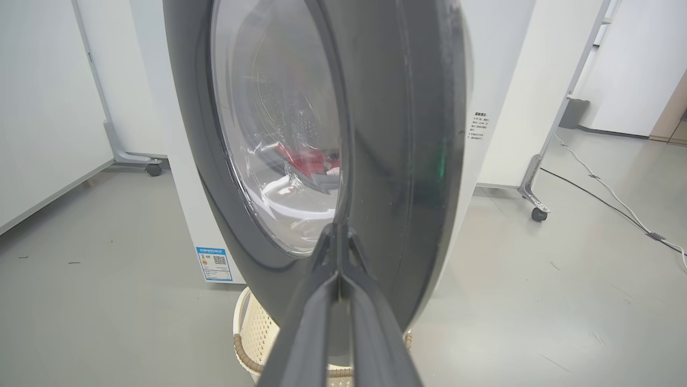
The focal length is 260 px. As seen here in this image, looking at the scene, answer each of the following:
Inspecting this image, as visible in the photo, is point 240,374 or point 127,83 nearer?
point 240,374

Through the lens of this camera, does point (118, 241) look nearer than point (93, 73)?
Yes

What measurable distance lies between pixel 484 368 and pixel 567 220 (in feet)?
2.90

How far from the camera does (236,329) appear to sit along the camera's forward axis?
41.3 centimetres

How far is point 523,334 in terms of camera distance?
1.989ft

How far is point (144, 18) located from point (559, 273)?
1.16 metres

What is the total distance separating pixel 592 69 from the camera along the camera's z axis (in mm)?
2432

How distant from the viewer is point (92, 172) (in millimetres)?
1011

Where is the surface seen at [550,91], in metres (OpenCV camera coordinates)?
(0.766, -0.432, 0.949)

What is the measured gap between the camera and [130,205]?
971 mm

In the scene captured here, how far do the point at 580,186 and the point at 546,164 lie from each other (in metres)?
0.31

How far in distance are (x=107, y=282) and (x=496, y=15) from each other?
100.0 cm

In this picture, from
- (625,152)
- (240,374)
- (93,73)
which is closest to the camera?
(240,374)

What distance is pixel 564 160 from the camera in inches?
69.39

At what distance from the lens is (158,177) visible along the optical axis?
117.5 centimetres

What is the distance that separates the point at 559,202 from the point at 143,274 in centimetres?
165.7

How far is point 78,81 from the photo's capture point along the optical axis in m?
0.90

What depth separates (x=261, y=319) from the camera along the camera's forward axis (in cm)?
51.6

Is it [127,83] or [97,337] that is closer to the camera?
[97,337]

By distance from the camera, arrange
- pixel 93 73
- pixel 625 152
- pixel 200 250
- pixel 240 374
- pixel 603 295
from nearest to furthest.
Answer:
1. pixel 240 374
2. pixel 200 250
3. pixel 603 295
4. pixel 93 73
5. pixel 625 152

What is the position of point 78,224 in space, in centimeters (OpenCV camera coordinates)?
(-89.9, 5.9, 84.3)

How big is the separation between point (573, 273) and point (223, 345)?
3.307 ft

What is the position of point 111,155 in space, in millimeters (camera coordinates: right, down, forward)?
(-1014, -225, 1099)
